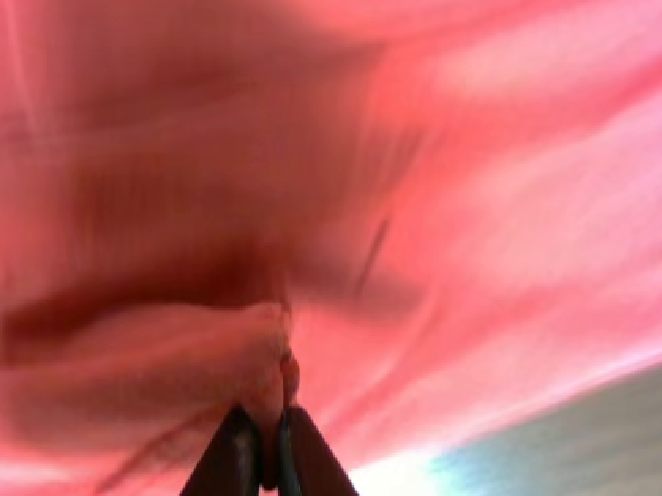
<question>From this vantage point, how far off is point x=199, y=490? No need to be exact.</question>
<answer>Around 6 centimeters.</answer>
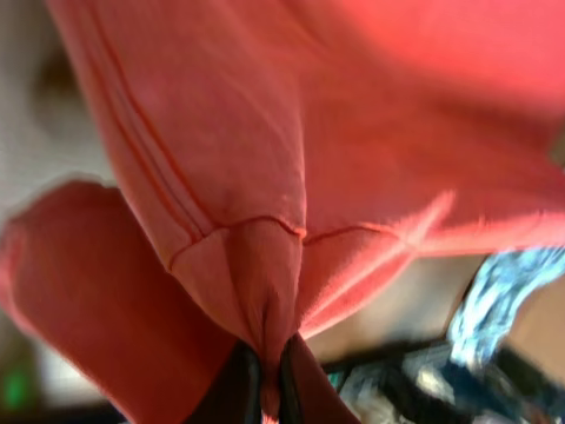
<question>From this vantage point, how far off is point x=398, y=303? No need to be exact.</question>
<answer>Around 58 centimeters.</answer>
